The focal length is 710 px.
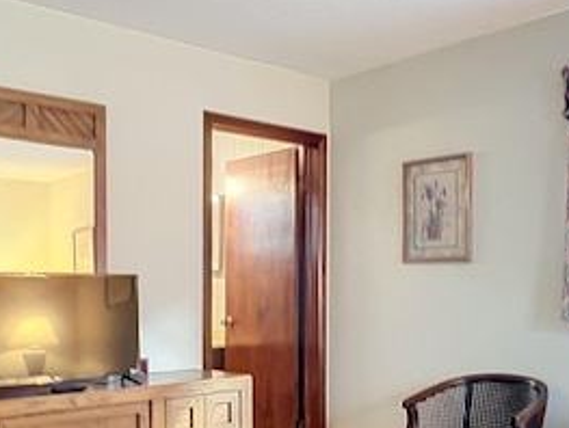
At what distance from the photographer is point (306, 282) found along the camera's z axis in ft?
16.0

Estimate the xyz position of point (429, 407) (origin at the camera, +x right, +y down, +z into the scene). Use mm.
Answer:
(831, 1110, 3936)

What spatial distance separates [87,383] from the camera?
3.31 meters

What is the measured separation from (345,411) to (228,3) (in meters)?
2.66

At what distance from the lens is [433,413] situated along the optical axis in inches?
154

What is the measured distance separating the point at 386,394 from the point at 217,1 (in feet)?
8.28

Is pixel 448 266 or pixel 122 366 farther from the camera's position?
pixel 448 266

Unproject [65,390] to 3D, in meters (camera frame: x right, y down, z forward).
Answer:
(-0.97, 0.80, 3.18)

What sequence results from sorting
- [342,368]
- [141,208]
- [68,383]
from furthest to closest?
[342,368] → [141,208] → [68,383]

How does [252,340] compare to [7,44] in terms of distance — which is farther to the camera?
[252,340]

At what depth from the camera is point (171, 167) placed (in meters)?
4.16

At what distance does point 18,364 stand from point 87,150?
1186 millimetres

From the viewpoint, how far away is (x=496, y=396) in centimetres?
372

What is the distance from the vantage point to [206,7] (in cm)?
375

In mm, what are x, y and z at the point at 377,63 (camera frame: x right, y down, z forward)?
(609, -946, 4708)

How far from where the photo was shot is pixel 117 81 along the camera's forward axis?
4014 mm

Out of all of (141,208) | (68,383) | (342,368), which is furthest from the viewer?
(342,368)

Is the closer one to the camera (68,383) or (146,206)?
(68,383)

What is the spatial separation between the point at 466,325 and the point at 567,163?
3.51ft

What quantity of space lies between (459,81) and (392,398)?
1.98m

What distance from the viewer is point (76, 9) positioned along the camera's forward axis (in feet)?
12.5

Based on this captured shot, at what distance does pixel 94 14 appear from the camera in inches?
152

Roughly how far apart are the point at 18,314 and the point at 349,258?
2268mm
